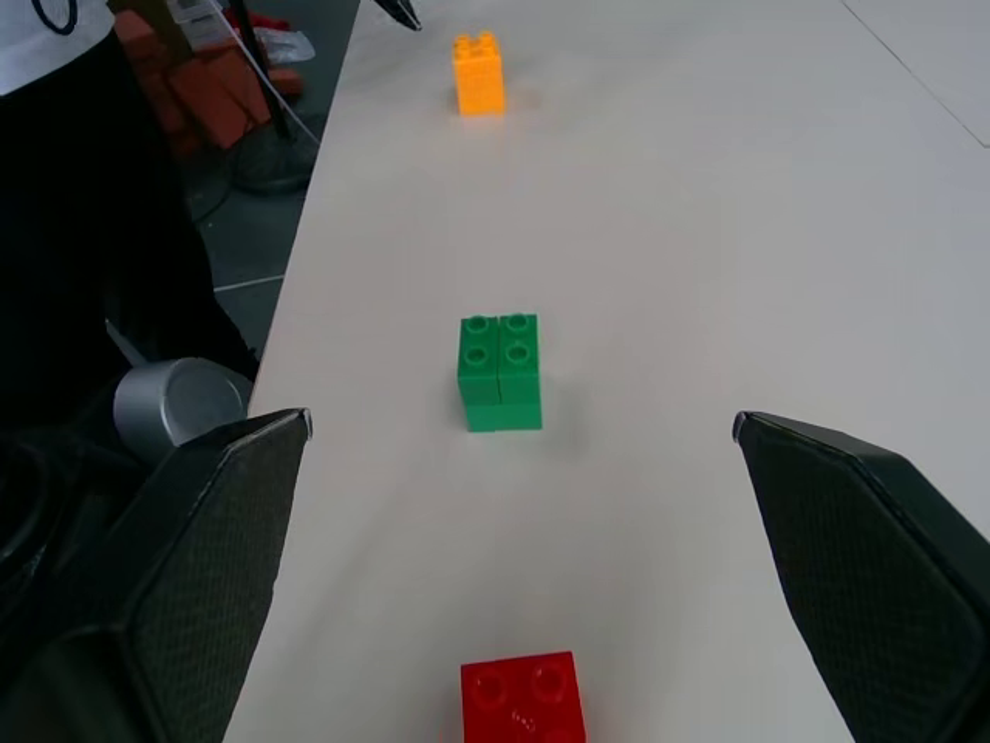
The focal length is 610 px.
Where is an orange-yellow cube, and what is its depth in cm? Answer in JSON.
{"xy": [475, 54], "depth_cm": 39.4}
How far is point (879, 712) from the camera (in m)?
0.07
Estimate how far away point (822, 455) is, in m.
0.08
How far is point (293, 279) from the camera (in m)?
0.34
